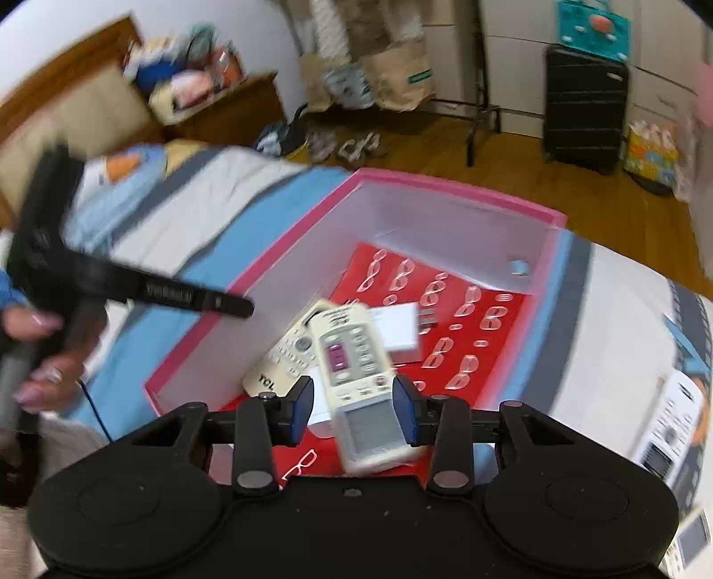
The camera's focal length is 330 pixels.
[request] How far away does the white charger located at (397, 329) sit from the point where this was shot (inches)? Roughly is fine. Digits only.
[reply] 11
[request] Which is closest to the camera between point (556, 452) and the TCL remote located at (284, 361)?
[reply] point (556, 452)
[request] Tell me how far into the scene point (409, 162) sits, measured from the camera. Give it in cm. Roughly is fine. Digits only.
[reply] 131
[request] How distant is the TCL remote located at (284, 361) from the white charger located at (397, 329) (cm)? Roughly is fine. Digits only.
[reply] 11
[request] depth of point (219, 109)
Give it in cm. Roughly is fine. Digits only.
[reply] 94
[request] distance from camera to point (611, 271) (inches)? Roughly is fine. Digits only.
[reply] 12
